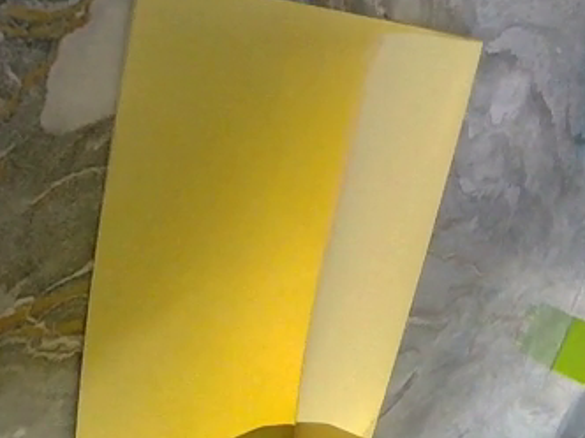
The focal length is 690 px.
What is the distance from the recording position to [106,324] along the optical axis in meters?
0.101

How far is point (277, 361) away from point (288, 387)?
0.40 inches

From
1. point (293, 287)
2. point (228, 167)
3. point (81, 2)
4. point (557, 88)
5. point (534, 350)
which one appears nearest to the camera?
point (81, 2)

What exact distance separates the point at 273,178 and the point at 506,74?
3.66 inches

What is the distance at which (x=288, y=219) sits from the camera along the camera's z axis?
126mm

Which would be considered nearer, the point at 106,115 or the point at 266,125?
the point at 106,115

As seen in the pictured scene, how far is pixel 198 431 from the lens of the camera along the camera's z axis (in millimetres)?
128

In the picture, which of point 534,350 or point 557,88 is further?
point 534,350

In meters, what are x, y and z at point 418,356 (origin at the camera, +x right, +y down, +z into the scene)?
(0.038, 0.041, 0.208)

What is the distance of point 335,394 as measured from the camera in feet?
0.556

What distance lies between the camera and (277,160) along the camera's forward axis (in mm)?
118

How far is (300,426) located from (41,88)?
2.04 inches

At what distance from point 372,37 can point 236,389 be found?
0.071 meters

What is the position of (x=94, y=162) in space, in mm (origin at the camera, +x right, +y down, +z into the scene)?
(-26, -7, 89)

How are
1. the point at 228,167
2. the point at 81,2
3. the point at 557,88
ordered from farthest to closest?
the point at 557,88
the point at 228,167
the point at 81,2

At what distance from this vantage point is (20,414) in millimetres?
94

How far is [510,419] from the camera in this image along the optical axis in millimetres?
340

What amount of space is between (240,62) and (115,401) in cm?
5.6

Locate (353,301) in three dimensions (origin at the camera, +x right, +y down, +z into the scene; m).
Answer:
(0.014, 0.019, 0.159)

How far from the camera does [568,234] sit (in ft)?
0.975

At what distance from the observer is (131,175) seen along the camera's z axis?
0.094 m

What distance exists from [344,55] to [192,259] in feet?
0.148

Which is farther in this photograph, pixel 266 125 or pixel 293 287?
pixel 293 287
